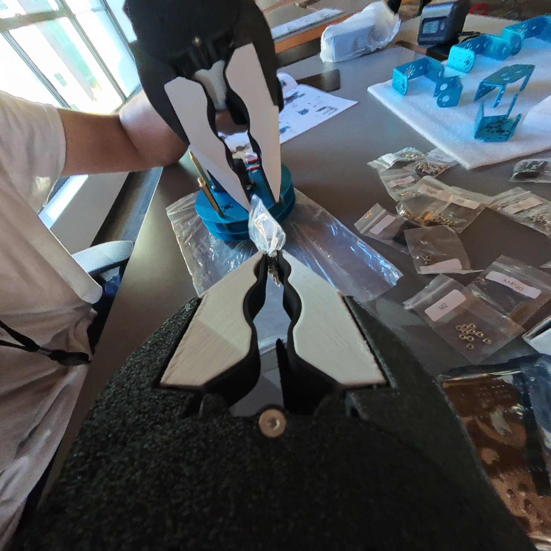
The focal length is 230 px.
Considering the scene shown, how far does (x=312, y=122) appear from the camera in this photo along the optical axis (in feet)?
1.398

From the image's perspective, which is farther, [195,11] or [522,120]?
[522,120]

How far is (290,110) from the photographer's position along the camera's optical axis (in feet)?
1.581

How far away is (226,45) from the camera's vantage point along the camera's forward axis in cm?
15.6

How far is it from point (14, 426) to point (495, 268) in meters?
0.522

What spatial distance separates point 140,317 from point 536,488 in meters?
0.307

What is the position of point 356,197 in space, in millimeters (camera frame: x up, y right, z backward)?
(94, 97, -277)

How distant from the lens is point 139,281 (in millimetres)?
288

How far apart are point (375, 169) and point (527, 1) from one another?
435.0cm

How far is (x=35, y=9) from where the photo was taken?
2135mm

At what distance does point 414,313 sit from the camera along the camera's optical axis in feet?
0.594

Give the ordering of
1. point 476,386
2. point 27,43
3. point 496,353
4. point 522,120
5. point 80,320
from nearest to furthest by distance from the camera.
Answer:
point 476,386 → point 496,353 → point 522,120 → point 80,320 → point 27,43

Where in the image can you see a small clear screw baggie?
(266, 229)

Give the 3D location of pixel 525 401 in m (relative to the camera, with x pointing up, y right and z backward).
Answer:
(-0.066, 0.131, -0.121)

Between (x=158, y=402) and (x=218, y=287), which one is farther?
(x=218, y=287)

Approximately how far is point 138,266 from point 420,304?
322mm

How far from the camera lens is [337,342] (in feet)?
0.246

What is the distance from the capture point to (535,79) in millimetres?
318
